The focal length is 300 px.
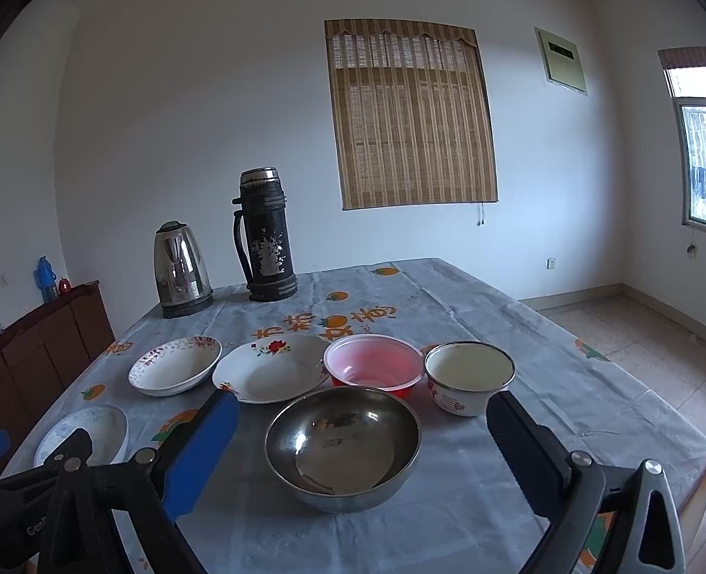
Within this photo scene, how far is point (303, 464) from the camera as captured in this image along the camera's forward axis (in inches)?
8.66

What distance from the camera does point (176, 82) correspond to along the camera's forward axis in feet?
5.166

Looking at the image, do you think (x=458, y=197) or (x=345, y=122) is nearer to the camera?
(x=345, y=122)

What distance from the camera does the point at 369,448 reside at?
0.745 ft

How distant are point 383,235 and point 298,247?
592 millimetres

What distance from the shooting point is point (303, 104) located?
175.6 cm

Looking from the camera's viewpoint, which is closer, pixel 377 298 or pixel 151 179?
pixel 377 298

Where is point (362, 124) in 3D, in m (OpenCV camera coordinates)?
(0.055, -1.120, 1.862)

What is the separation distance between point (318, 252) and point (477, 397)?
1856mm

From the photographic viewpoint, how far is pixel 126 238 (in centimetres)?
185.1

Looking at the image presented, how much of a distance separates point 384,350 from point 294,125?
188.7 cm

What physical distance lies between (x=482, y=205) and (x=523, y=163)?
553mm

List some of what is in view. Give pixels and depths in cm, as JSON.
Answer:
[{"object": "steel bowl", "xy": [342, 446], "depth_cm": 23.4}, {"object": "enamel cup", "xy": [470, 377], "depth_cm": 34.8}, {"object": "red bowl", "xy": [372, 366], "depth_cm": 38.0}]

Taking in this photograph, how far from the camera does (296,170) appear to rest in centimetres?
188.5

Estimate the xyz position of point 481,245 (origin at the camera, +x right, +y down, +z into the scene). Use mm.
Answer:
(978, -329, 2151)

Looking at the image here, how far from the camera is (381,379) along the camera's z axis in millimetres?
375

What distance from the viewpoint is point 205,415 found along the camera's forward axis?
85 millimetres

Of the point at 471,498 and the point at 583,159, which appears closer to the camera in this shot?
the point at 471,498
